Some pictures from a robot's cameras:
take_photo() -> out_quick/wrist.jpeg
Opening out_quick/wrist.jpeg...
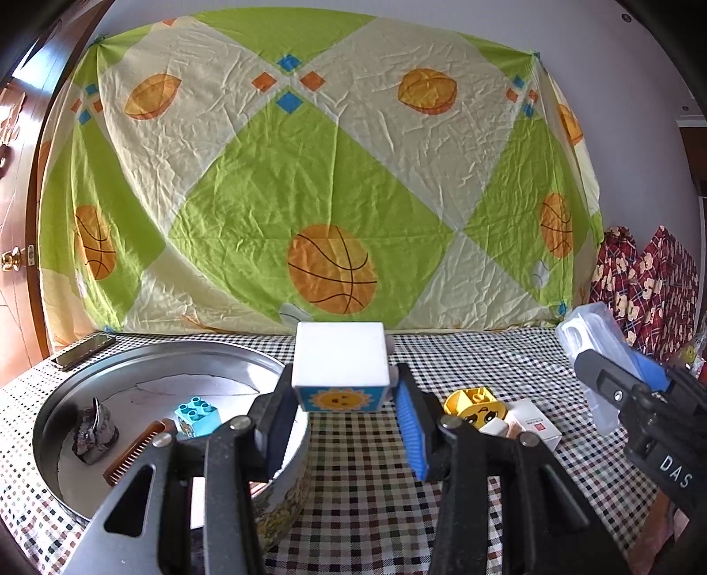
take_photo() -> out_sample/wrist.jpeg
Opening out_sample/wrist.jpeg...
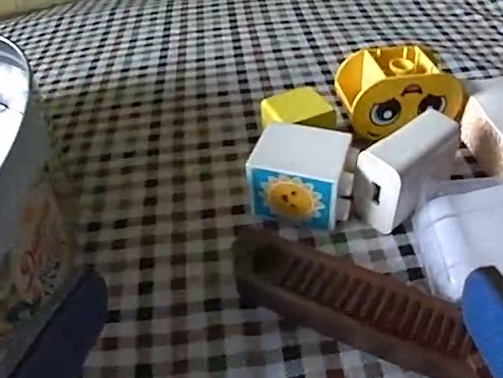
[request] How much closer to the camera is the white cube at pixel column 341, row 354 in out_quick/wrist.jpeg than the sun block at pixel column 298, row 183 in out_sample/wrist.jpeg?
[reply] 6.9 centimetres.
